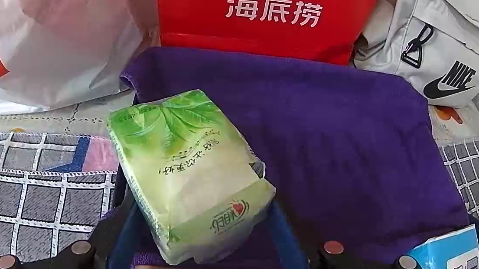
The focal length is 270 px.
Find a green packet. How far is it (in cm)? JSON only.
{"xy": [189, 166], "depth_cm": 10.8}
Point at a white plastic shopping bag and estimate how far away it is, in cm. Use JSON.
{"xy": [25, 23], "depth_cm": 14.1}
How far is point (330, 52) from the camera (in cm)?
27.2
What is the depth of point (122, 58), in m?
0.25
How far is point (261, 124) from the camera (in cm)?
25.5
